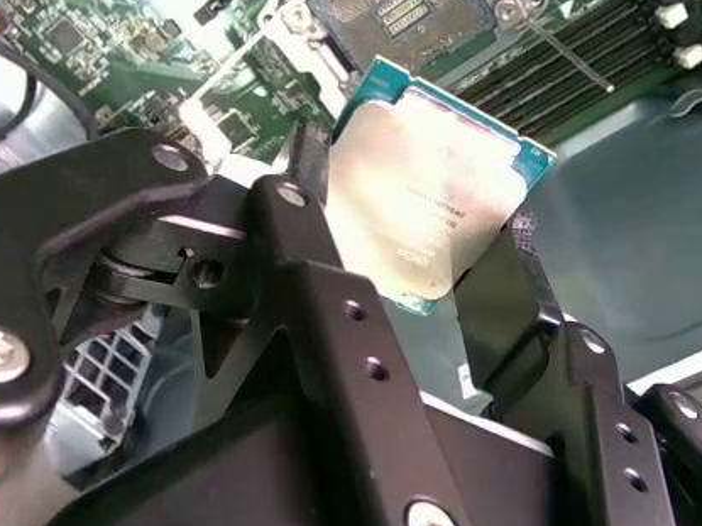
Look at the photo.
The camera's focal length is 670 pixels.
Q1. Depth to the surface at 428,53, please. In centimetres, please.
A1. About 27.7 cm

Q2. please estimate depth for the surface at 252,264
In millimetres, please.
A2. About 106 mm

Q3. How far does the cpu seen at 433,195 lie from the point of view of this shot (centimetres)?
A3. About 14.4 cm

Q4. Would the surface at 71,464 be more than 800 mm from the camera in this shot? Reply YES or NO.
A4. NO

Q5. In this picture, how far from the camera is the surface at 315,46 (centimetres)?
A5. About 27.3 cm

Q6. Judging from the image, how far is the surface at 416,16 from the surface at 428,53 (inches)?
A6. About 0.6 in

